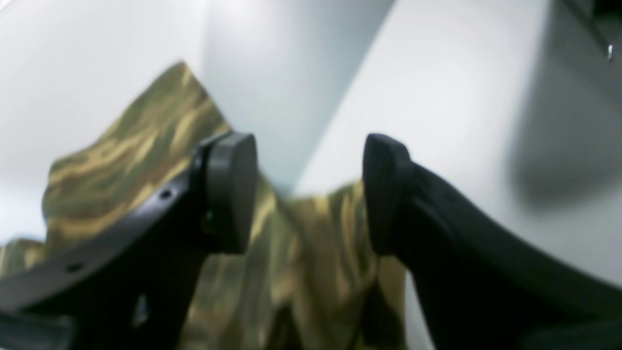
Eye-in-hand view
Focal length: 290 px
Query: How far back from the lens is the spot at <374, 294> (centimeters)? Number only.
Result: 14.3
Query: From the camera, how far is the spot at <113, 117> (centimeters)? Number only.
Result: 28.3
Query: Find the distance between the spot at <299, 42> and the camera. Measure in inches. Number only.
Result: 9.2
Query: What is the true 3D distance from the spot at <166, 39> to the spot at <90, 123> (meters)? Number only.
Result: 0.118
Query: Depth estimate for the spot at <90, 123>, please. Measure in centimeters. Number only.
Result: 29.2
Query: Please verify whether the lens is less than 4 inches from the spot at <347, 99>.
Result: No
